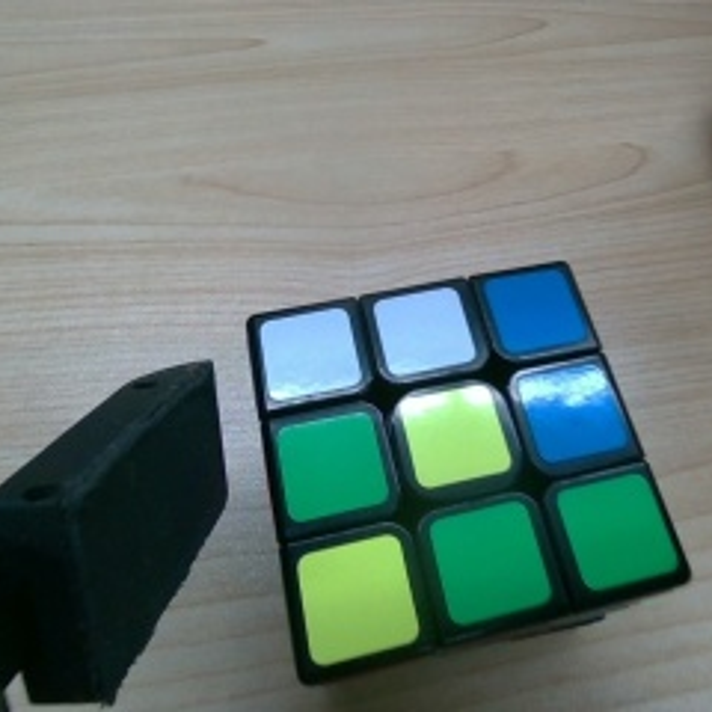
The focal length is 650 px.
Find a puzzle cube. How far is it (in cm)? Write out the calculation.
Position in the image: (467, 464)
Endpoints: (274, 502), (630, 423)
Size in pixels = √((630 - 274)² + (502 - 423)²) = 365 px
Real size ≈ 5.4 cm
Depth = focal length × real size / size in pixels = 650 × 5.4 / 365 = 9.6 cm
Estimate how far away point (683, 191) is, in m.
0.20
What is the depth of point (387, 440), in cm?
9.6
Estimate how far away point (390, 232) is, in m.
0.18
